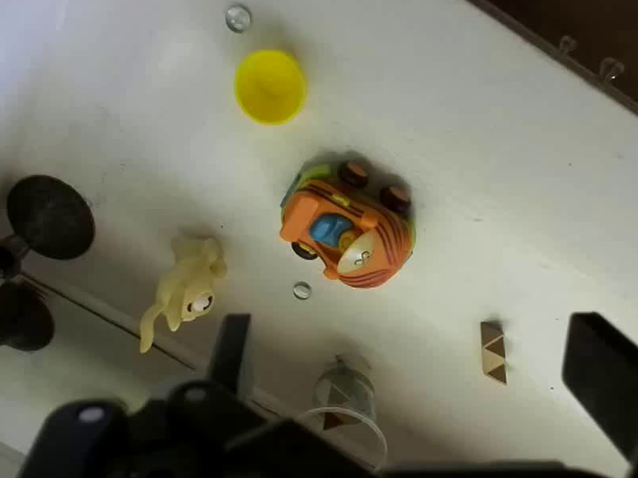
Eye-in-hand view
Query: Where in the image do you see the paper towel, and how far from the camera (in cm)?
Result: no paper towel visible
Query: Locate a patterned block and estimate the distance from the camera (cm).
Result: (x=493, y=352), 56.9 cm
